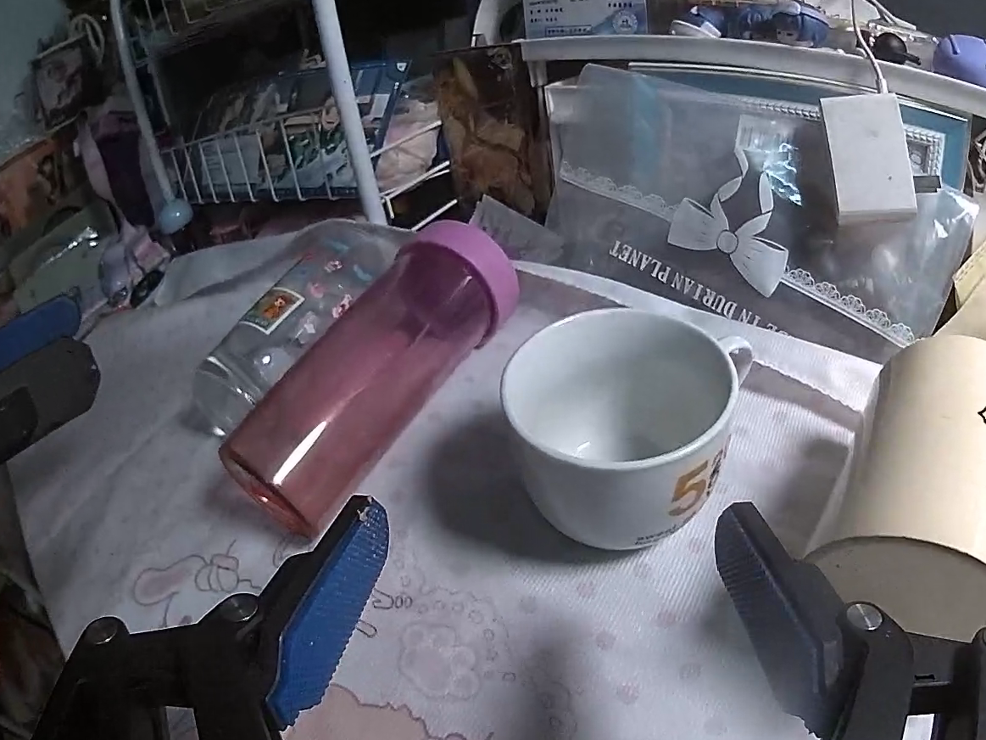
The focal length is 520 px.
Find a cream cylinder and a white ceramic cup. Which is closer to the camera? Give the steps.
Cream cylinder: at (929, 527), depth ≈ 9.9 cm
White ceramic cup: at (618, 400), depth ≈ 21.4 cm
Comparison: 9.9 < 21.4
Closer to the camera: cream cylinder
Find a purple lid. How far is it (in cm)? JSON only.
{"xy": [487, 259], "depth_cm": 26.7}
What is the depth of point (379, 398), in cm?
21.9
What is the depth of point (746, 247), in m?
0.25
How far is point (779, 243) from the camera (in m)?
0.24
